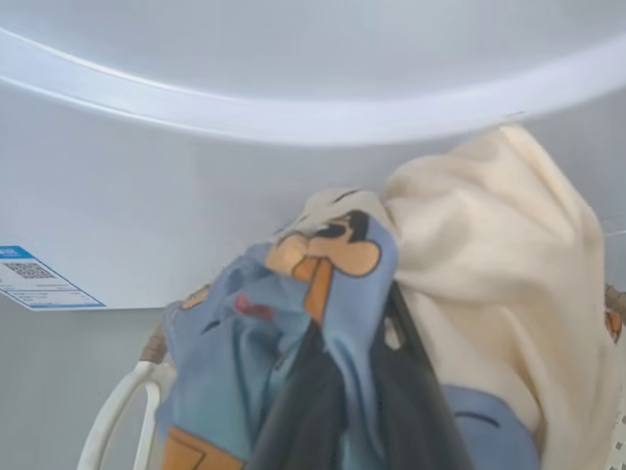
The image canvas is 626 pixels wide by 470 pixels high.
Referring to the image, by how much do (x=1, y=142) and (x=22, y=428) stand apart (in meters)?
0.272

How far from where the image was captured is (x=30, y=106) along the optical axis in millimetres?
187

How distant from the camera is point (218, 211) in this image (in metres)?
0.255

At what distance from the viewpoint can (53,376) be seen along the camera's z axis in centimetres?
40.4

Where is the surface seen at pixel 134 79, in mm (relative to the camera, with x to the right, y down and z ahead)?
(-70, -62, 190)

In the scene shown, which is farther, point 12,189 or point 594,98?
point 12,189

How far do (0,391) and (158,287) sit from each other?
16.6 centimetres

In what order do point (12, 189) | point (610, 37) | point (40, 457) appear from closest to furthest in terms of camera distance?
point (610, 37), point (12, 189), point (40, 457)

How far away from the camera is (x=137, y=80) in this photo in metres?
0.190

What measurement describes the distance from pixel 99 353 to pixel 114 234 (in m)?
0.167

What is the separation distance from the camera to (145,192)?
9.51 inches

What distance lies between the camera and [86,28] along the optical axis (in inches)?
6.77

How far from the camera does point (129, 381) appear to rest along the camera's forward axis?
24.3cm

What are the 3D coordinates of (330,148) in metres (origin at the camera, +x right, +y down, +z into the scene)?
(0.008, -0.037, 0.201)

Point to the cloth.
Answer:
(501,253)

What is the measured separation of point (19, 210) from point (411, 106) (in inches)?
8.30

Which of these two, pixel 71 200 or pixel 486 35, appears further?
pixel 71 200

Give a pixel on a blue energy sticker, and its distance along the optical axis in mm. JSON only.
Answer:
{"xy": [16, 277], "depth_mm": 354}

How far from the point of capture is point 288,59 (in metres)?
0.180
